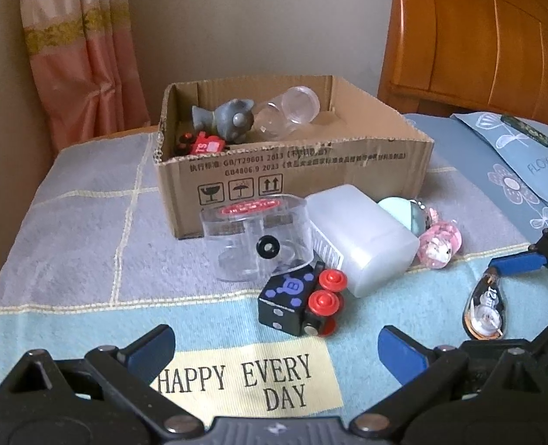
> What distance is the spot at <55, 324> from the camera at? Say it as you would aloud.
Twenty centimetres.
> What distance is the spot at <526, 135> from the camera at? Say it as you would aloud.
Sixty-five centimetres.
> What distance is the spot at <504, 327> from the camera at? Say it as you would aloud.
Twenty centimetres.
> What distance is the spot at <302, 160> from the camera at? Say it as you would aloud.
Twenty-five centimetres.
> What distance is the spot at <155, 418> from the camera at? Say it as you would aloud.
Six centimetres.
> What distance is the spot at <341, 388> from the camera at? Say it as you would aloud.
Eighteen centimetres.
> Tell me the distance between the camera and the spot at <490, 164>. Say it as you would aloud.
Sixty-six centimetres.
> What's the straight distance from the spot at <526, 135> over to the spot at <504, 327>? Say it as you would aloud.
Seventy-three centimetres.
